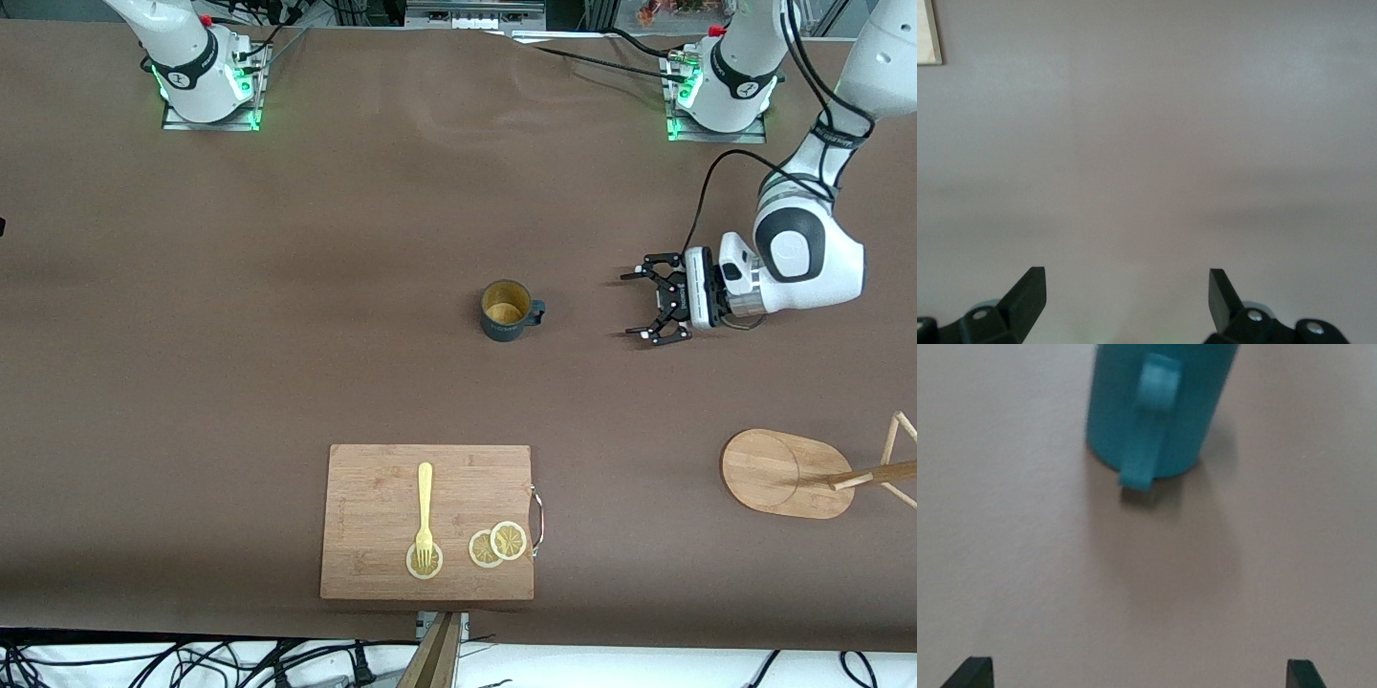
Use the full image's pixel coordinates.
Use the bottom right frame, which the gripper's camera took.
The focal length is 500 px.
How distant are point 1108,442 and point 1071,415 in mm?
55

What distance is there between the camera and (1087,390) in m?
0.35

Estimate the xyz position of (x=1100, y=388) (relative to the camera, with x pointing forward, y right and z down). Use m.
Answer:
(0.274, -0.026, -0.072)

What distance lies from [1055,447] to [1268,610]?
15.6cm

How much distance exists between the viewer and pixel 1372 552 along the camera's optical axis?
0.30 metres

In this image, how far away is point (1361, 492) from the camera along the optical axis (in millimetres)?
336

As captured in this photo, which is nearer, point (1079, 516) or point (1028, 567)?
point (1028, 567)

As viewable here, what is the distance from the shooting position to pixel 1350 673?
234 mm

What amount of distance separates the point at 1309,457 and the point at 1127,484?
0.16 meters

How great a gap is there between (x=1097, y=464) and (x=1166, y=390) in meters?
0.08

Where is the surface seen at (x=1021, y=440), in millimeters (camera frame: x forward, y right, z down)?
(300, -75, -46)

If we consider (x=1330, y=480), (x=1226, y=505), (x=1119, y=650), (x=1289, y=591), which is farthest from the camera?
(x=1330, y=480)

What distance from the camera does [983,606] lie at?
220 millimetres

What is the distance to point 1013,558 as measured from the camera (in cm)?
24.0

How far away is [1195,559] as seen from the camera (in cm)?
26.4

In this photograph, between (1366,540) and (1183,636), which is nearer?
(1183,636)

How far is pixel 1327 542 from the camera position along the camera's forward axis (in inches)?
11.58
